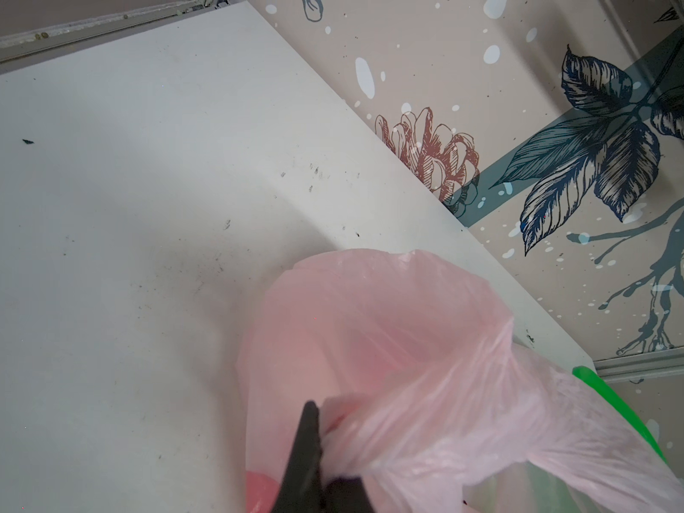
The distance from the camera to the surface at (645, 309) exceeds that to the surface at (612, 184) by 6.0 inches.
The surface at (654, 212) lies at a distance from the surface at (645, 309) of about 10.2 inches.
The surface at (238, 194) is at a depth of 11.3 inches.
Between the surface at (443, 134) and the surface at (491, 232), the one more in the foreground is the surface at (443, 134).
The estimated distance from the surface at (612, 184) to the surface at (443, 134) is 12.3 inches.
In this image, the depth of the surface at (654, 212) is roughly 22.7 inches.
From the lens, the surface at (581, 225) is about 24.5 inches away.
